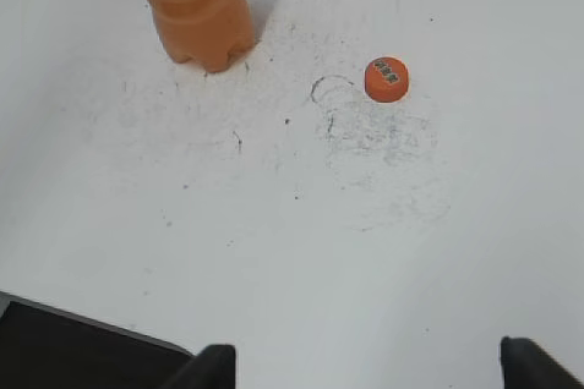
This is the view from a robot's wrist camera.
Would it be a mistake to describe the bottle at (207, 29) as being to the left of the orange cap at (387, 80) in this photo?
no
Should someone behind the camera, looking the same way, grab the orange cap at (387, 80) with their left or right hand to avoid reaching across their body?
right
